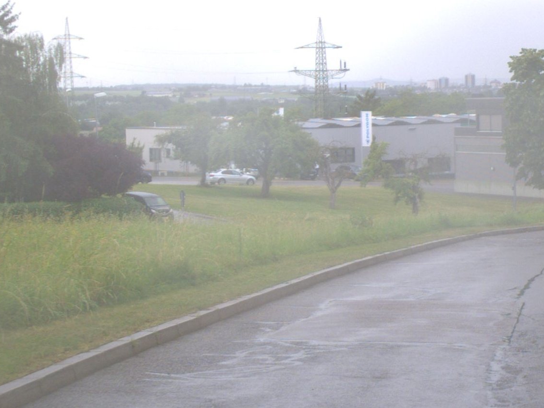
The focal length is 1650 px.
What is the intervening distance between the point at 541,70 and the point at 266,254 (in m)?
39.7

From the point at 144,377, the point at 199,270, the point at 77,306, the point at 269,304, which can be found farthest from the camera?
the point at 199,270

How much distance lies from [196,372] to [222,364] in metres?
0.37

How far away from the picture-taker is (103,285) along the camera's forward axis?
18.4 meters

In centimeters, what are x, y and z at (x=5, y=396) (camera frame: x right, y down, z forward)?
(-175, 126, 1085)

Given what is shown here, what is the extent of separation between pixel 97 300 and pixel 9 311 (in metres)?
2.40

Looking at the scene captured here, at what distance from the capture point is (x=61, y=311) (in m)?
16.7

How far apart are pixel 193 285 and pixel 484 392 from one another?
9698 mm

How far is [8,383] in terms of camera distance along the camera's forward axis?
38.1 ft

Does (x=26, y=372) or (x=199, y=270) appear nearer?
(x=26, y=372)

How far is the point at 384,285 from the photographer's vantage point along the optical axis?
2540 cm

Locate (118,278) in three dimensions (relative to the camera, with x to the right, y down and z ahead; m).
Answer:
(-1.76, 0.86, 19.03)

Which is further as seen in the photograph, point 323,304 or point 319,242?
point 319,242

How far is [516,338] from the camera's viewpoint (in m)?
16.9

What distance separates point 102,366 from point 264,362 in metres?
1.74

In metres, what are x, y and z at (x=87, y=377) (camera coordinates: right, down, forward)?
(-1.42, 1.33, 12.72)

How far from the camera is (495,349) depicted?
16.1 m

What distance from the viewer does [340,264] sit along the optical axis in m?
28.0

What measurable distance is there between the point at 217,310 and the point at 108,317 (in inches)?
67.6

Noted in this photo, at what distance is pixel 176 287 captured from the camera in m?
21.0

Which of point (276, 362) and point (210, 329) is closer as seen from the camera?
point (276, 362)

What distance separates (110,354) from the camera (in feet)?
44.8

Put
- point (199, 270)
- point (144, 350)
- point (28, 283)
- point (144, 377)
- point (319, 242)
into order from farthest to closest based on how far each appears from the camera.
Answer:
point (319, 242), point (199, 270), point (28, 283), point (144, 350), point (144, 377)
